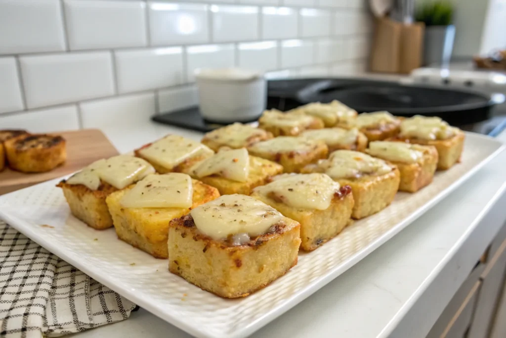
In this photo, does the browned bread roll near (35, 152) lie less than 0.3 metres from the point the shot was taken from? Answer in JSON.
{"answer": false}

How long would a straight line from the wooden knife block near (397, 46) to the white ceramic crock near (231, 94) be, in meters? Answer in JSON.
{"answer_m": 0.761}

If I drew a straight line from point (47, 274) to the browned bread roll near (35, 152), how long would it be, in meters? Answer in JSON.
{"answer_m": 0.195}

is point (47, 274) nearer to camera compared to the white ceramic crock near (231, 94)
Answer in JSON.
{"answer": true}

